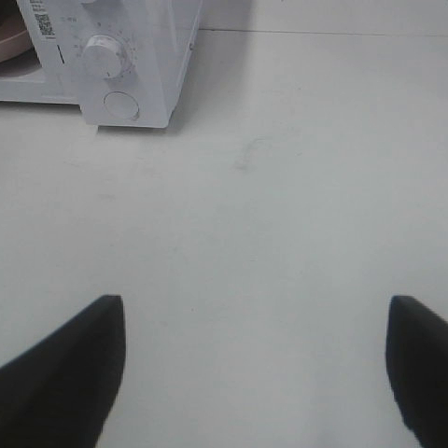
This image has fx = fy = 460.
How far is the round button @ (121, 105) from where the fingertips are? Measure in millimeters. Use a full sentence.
The round button @ (121, 105) is located 429 millimeters from the end effector's fingertips.

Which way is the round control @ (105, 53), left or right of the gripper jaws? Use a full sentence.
Measured against the claw, the round control @ (105, 53) lies left.

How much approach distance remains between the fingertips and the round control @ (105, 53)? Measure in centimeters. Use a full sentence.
The approach-axis offset between the TCP and the round control @ (105, 53) is 35.9 centimeters.

